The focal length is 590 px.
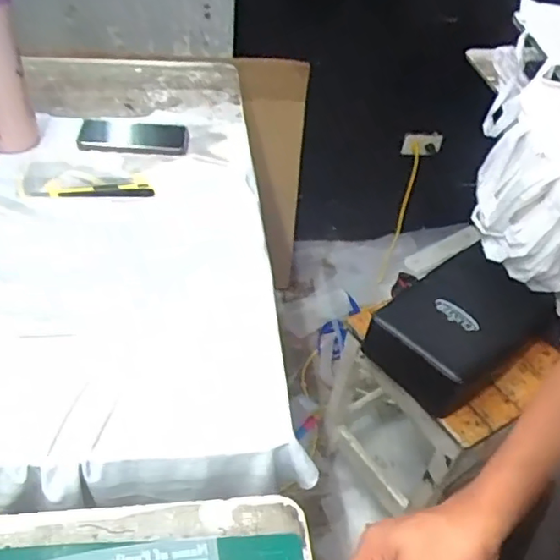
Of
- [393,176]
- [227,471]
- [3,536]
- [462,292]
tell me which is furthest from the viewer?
[393,176]

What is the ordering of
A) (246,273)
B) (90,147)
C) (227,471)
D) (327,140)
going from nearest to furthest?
(227,471) → (246,273) → (90,147) → (327,140)

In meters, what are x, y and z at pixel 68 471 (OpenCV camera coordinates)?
(-0.191, 0.173, 0.531)

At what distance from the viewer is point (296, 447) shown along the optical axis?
1.913ft

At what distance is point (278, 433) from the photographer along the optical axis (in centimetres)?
58.1

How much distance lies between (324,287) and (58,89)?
3.360 ft

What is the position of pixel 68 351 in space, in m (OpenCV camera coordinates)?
(-0.223, 0.075, 0.620)

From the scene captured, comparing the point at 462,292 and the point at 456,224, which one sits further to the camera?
the point at 456,224

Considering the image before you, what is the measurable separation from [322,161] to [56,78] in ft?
2.928

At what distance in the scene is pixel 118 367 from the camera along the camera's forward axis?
61.2 cm

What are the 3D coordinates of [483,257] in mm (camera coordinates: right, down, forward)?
(394, -43, 1138)

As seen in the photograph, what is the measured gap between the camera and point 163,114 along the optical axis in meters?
0.996

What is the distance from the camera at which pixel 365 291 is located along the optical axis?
71.83 inches

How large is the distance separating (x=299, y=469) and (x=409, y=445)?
92.5 cm

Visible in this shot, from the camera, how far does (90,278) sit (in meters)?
0.692

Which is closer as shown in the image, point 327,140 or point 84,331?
point 84,331

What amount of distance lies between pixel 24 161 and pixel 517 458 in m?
0.767

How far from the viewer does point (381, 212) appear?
2.002 meters

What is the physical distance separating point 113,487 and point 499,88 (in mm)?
1077

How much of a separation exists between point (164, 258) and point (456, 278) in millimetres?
616

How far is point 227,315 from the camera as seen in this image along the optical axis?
0.689 m

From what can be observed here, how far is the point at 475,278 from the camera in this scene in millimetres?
1111

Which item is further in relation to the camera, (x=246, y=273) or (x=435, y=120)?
(x=435, y=120)
